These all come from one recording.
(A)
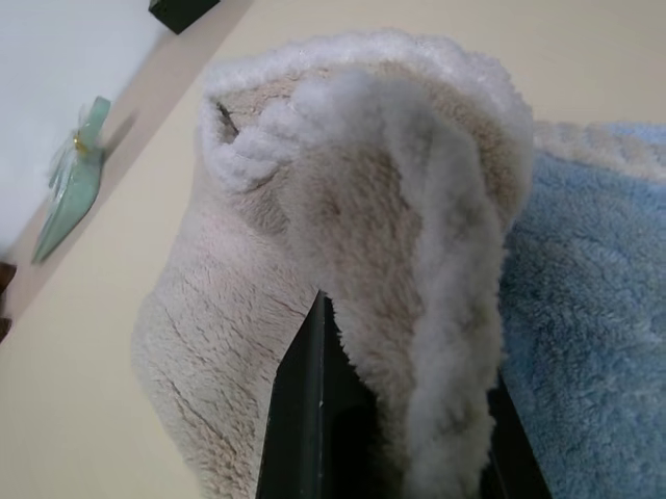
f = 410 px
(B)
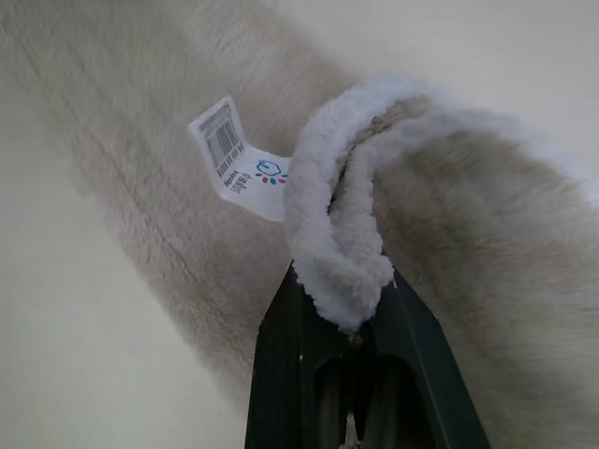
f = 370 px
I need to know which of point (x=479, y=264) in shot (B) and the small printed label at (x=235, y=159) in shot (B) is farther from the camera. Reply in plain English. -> The small printed label at (x=235, y=159) in shot (B) is the farther one.
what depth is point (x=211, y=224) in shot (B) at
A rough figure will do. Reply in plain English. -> Point (x=211, y=224) in shot (B) sits about 11 cm away.
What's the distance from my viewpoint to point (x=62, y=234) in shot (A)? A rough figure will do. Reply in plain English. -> I'd estimate 46 cm.
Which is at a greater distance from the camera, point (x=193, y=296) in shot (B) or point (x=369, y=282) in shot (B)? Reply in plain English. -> It's point (x=193, y=296) in shot (B).
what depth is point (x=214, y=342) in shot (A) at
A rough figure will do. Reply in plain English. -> Roughly 11 cm.
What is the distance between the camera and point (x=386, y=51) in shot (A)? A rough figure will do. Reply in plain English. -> Roughly 7 cm.
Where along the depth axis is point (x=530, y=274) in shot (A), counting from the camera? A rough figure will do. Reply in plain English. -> I'd say 9 cm.
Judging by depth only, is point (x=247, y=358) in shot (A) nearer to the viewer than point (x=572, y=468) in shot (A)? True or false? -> false
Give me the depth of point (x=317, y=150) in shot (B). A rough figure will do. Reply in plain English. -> 7 cm.
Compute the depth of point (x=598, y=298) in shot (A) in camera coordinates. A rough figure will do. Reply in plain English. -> The depth is 8 cm.
